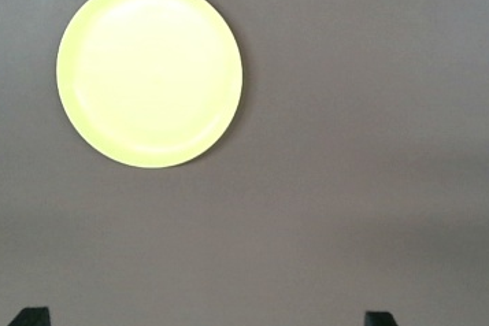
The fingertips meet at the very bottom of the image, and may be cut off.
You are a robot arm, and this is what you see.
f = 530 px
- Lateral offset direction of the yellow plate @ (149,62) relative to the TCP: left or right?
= left
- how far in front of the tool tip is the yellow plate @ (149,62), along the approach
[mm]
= 382
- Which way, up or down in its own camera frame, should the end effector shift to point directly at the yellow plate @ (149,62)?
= up
